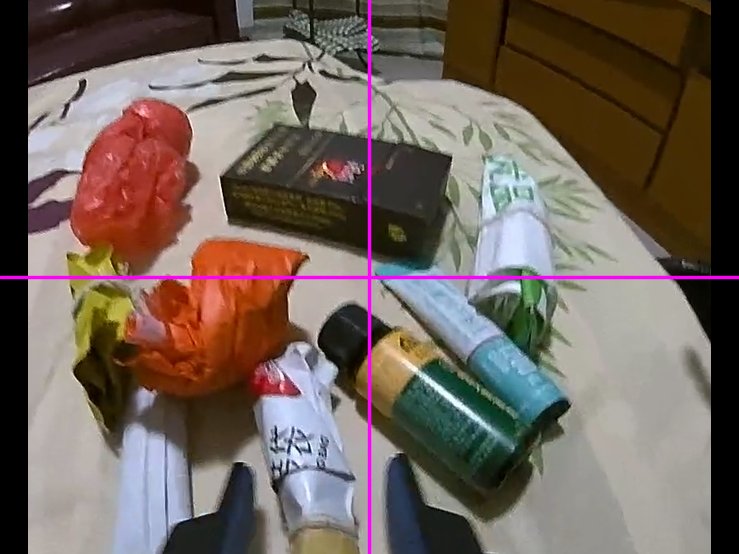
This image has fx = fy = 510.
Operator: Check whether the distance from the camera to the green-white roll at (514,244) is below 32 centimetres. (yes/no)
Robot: Yes.
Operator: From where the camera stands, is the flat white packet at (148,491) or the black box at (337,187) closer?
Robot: The flat white packet.
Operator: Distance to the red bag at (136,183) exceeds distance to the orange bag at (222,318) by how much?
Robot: 5.6 centimetres.
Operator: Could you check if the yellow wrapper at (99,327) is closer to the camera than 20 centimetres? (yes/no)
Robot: Yes.
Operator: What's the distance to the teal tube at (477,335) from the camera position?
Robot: 15.9 centimetres.
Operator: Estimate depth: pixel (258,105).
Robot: 31.5 centimetres.
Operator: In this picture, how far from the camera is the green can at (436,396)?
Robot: 13.0 centimetres.
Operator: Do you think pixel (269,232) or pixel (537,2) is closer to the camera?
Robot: Pixel (269,232).
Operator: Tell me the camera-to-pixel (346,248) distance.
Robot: 20.7 centimetres.
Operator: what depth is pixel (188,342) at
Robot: 12.2 centimetres.
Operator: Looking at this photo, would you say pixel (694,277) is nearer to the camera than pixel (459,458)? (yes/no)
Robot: No.
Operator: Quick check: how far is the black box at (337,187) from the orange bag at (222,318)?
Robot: 9.1 centimetres.
